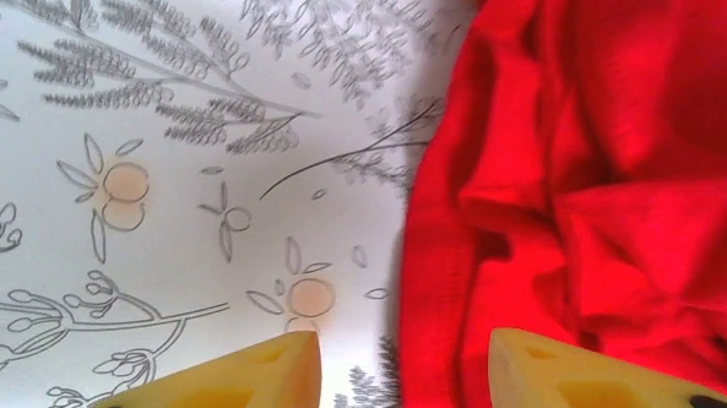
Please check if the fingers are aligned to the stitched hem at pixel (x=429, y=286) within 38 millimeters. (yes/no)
Yes.
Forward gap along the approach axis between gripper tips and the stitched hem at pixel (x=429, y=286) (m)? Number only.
0.045
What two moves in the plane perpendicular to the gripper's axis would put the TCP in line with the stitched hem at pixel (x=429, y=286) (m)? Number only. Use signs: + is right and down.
[0.008, 0.021]
